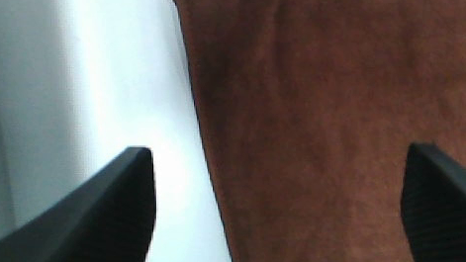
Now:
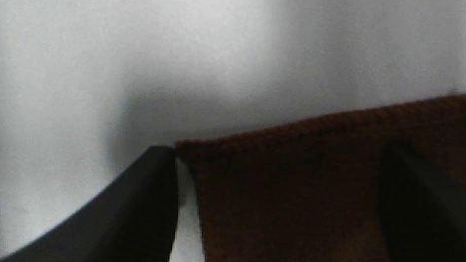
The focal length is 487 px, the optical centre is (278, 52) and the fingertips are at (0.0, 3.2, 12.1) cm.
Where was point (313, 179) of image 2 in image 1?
[241, 4]
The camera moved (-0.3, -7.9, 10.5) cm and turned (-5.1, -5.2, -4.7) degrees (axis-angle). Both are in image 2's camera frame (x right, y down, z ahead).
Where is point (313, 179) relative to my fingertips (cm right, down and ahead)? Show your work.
Same point in image 1: (241, 4)
Lens distortion: small
Without the rotation = (241, 4) rotated by (5.1, 5.2, 4.7) degrees = (291, -41)
Disparity in y = -41 − 179 = -220 px
Pixels from centre = -41 − 52 = -93 px
Depth = (focal length × move down − pixels from centre × move ahead) / disparity = (487 × (-7.9) − (-93) × 10.5) / (-220) = (-3847.3 − (-976.5)) / (-220) = -2870.8 / (-220) = 13.0 cm
Right of the camera = (x − centre x) × depth / focal length = (313 − 278) × 13.0 / 487 = 0.9 cm
Down from the camera = (y − centre y) × depth / focal length = (179 − 52) × 13.0 / 487 = 3.4 cm
Offset = (right, down, depth) − fingertips = (0.9, 3.4, 13.0) − (0.0, 3.2, 12.1) = (0.9, 0.2, 0.9) cm
Between the fingers? maybe
